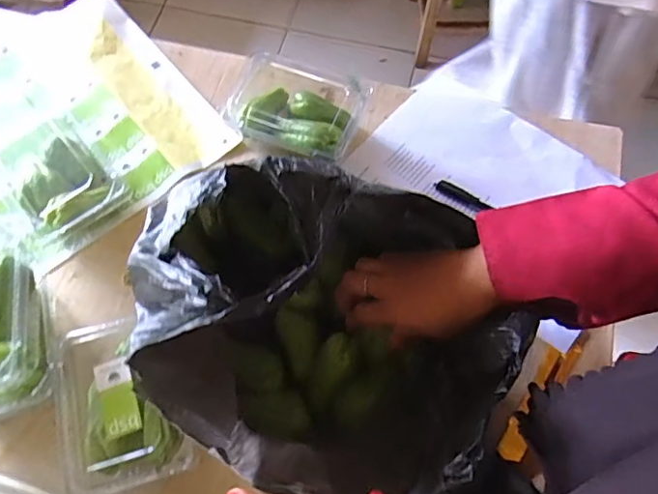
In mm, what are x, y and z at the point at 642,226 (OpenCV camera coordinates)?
(216, -14, 370)

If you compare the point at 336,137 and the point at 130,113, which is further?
the point at 130,113

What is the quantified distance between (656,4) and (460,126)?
24.3cm

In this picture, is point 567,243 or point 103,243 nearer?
point 567,243

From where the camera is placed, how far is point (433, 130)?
24.44 inches

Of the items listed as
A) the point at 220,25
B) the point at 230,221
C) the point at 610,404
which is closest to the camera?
the point at 610,404

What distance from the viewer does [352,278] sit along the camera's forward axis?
45.4 centimetres

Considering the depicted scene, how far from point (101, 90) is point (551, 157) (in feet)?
1.708

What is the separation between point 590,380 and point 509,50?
1.903ft

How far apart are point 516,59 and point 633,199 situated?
1.482ft

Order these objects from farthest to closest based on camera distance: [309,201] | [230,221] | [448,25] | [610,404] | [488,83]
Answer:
[448,25] > [488,83] > [230,221] > [309,201] > [610,404]

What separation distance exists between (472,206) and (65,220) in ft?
1.338

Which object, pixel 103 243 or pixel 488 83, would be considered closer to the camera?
pixel 103 243

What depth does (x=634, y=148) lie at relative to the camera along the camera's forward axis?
1.450m

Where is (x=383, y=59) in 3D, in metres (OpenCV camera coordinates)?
(0.164, -0.565, 1.646)

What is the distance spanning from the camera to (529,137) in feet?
2.003

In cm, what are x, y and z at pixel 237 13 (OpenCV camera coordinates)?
(-28.6, -73.1, 172.7)

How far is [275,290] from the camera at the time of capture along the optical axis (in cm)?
31.0

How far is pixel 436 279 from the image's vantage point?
414 millimetres

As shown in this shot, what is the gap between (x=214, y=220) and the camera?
53.0 centimetres

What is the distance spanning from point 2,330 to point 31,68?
0.385m

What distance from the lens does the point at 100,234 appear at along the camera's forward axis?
576mm

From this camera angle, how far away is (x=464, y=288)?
0.402 metres
